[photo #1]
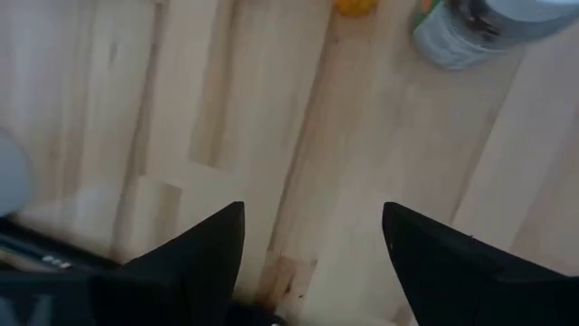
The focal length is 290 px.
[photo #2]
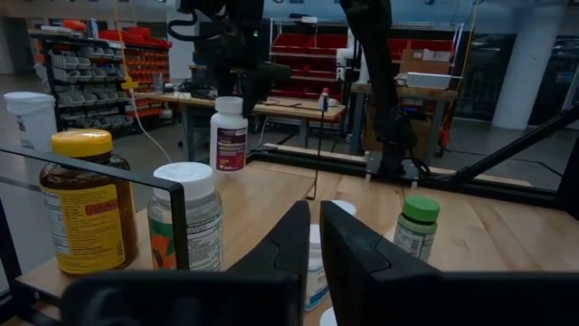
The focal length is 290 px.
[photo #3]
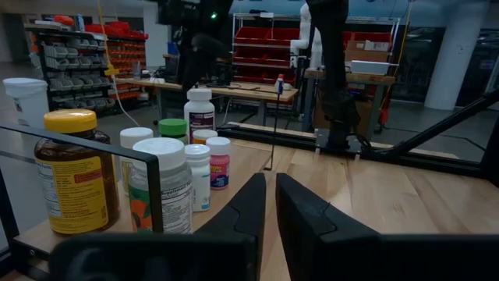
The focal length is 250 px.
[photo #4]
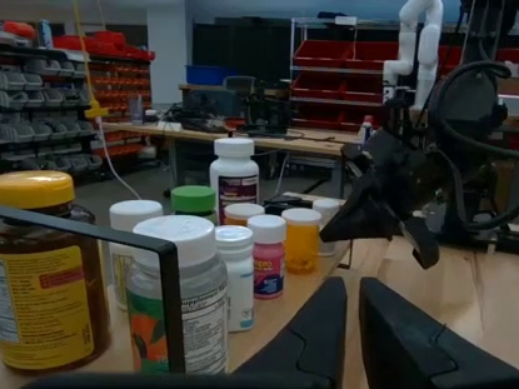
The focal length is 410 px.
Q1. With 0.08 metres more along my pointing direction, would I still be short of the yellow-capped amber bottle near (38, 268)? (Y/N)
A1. Y.

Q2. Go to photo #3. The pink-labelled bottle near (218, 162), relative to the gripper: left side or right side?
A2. left

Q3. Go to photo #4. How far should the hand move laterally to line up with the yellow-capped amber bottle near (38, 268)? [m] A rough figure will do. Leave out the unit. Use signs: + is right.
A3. -0.19

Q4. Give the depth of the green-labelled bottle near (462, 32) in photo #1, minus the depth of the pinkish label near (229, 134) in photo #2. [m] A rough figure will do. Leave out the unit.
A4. -0.40

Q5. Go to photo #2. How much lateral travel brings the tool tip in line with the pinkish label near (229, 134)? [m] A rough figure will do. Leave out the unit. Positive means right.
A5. -0.12

